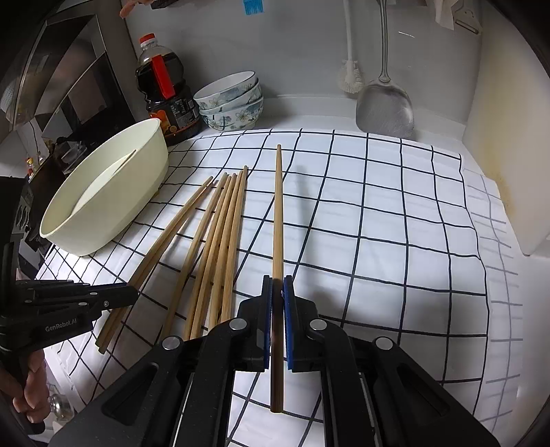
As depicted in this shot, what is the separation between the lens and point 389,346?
0.200 feet

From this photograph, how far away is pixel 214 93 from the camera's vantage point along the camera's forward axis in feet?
1.022

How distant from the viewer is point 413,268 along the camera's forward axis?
0.154 meters

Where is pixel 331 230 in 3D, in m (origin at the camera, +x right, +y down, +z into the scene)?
(0.051, -0.004, 0.192)

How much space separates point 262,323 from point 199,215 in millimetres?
182

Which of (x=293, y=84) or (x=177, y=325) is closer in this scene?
(x=177, y=325)

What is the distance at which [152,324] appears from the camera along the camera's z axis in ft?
0.518

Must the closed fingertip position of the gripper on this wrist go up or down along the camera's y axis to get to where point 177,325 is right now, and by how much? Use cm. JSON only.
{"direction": "down", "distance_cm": 4.1}

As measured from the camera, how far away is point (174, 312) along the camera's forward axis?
0.163 m

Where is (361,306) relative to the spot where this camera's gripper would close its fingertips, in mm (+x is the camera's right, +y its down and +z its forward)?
(65, 18, 18)

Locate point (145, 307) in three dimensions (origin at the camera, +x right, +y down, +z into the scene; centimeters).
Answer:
(-12.6, 7.0, 16.9)

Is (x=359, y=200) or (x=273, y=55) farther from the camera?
(x=273, y=55)

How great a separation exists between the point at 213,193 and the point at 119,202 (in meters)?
0.123

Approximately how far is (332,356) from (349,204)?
173mm

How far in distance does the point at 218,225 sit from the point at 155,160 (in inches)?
5.82

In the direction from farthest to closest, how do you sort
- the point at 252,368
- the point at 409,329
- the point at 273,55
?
1. the point at 273,55
2. the point at 409,329
3. the point at 252,368

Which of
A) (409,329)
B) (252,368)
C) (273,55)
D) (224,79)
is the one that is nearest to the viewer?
(252,368)

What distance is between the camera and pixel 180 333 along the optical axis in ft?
0.496

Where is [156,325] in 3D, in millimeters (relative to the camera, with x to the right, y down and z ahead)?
(-108, 82, 157)

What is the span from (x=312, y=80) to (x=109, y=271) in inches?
17.48

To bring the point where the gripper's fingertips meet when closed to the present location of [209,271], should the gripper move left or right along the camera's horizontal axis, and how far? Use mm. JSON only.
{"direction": "left", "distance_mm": 61}

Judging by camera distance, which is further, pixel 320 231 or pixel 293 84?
pixel 293 84

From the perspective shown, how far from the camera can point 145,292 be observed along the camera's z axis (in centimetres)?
17.9

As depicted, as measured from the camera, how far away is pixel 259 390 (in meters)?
0.119

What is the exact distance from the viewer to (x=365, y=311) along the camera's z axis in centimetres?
14.4

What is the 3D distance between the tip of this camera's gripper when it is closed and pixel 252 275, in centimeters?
5.2

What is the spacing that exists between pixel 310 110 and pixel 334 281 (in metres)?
0.337
